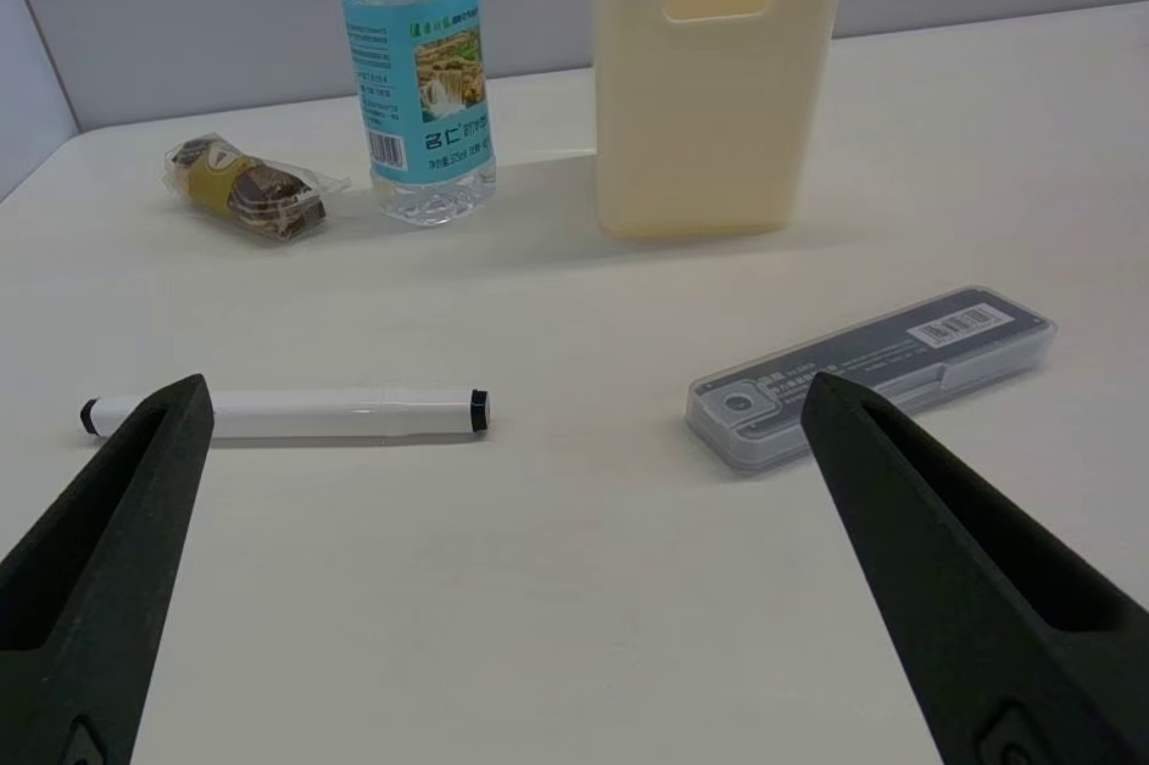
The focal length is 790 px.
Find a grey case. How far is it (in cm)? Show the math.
Pixel: (871, 358)
Opposite edges: (698, 437), (1043, 316)
Apparent size = sqrt((1043 - 698)**2 + (437 - 316)**2) = 366 px
Actual size ~ 12.8 cm
Distance from the camera = focal length * actual size / apparent size = 790 * 12.8 / 366 = 27.6 cm
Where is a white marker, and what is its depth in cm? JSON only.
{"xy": [284, 413], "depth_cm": 28.2}
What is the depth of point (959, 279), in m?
0.316
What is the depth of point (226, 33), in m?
0.579
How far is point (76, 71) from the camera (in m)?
0.597
